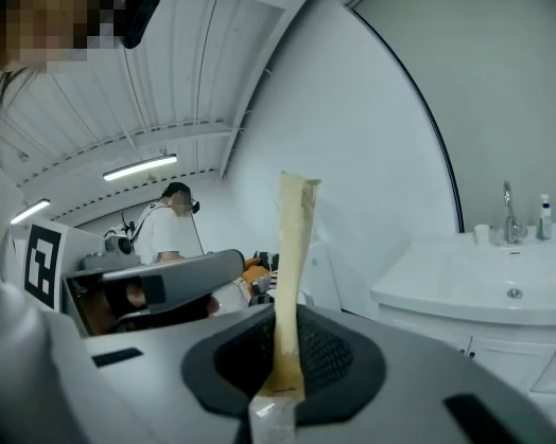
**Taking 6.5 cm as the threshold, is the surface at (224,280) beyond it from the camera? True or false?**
true

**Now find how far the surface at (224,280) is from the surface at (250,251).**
approximately 353.6 cm

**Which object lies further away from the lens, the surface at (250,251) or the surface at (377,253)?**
the surface at (250,251)

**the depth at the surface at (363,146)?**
approximately 82.9 cm

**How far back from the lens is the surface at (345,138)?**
approximately 92.0 cm

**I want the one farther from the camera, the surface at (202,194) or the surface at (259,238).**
the surface at (202,194)

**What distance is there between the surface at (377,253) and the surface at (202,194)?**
approximately 372.9 cm

